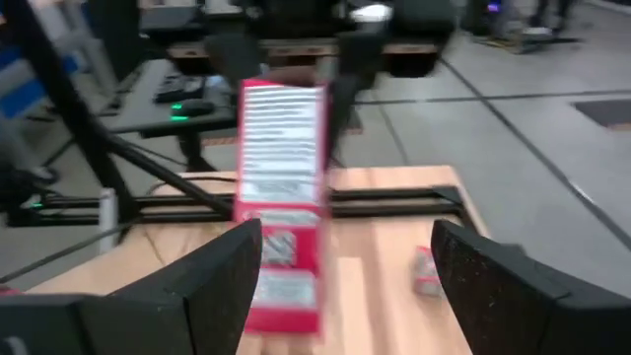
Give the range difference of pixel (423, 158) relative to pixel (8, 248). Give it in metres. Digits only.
0.82
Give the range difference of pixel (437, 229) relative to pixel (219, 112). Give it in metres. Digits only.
-0.85
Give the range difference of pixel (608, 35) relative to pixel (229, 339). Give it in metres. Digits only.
4.52
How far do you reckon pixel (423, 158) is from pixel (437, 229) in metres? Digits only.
2.46
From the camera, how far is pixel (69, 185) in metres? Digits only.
2.10
